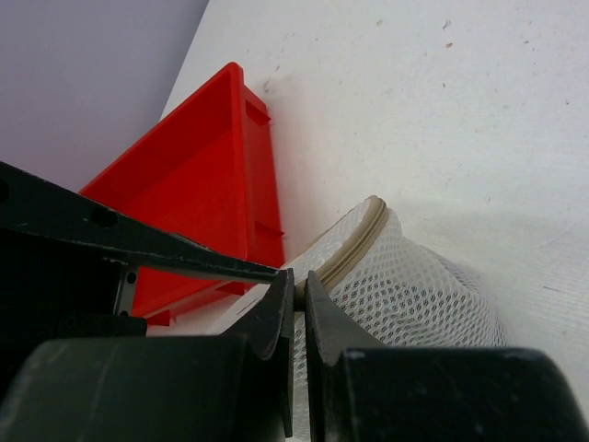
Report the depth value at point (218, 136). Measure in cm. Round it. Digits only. 56
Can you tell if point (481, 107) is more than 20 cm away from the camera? yes
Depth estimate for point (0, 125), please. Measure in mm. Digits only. 578
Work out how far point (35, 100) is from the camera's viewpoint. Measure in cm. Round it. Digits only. 60
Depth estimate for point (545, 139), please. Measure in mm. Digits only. 283
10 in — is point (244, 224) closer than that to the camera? no
